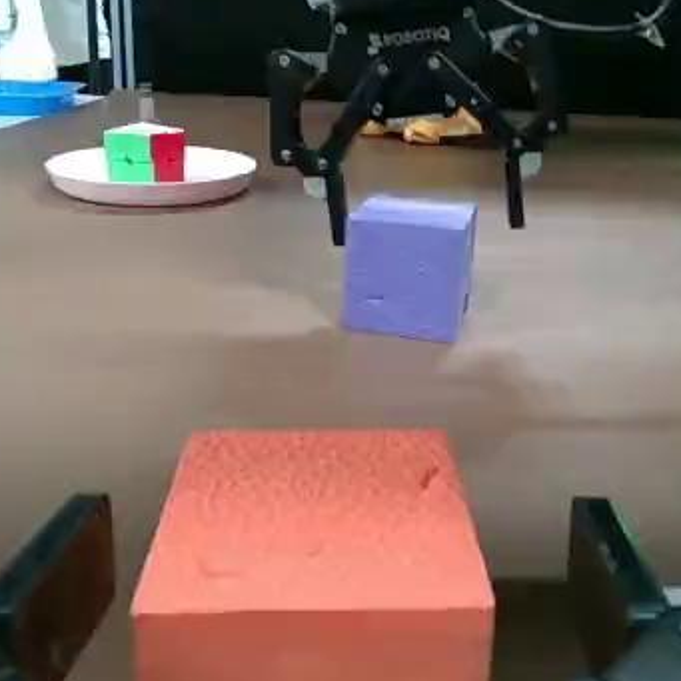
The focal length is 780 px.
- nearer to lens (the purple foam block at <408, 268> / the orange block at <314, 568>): The orange block.
